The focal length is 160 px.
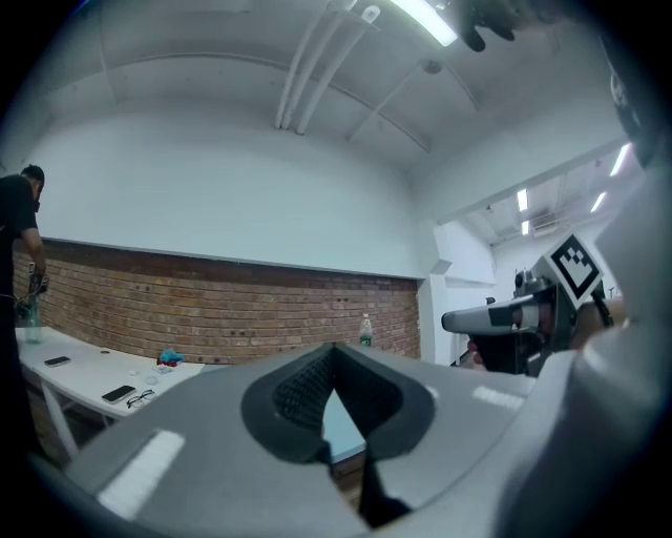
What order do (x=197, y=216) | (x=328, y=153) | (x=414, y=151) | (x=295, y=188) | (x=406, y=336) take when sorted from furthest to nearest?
1. (x=414, y=151)
2. (x=406, y=336)
3. (x=328, y=153)
4. (x=295, y=188)
5. (x=197, y=216)

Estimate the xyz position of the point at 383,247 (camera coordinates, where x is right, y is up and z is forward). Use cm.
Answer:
(45.2, 20.2, 140.2)

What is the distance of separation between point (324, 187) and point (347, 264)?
671 millimetres

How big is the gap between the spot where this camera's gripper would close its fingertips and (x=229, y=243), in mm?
951

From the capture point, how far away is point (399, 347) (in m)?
1.429

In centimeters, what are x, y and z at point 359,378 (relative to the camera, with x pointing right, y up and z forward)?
(1.4, -6.3, 8.0)

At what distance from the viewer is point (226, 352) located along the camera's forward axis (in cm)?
77.5

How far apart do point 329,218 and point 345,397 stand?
3.906 ft

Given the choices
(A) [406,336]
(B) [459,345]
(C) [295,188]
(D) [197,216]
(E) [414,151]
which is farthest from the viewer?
(B) [459,345]

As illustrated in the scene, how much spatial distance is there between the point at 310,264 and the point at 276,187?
60.8 cm

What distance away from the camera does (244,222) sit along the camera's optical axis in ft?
2.849

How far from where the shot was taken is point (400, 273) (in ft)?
4.748

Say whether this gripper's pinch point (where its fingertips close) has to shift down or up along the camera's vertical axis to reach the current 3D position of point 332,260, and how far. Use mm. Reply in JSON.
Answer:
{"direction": "up", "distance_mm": 119}

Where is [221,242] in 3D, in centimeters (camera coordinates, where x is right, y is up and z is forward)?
(-64.8, 15.5, 78.1)

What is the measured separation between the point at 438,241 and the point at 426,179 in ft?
2.887

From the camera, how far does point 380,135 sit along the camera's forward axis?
152.5cm

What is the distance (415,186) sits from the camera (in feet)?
6.195

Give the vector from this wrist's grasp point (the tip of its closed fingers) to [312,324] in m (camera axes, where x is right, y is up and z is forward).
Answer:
(-0.165, -0.336, 0.966)

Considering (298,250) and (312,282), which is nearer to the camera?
(298,250)

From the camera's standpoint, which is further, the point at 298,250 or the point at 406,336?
the point at 406,336

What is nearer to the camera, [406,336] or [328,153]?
[328,153]

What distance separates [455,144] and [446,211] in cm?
92.0

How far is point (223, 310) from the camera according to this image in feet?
2.695

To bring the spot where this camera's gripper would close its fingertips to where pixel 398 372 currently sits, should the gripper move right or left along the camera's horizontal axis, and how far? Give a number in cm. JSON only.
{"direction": "right", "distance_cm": 2.3}

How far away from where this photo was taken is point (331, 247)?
44.48 inches

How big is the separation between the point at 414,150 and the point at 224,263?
2518 mm

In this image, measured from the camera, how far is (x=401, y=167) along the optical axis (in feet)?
6.602
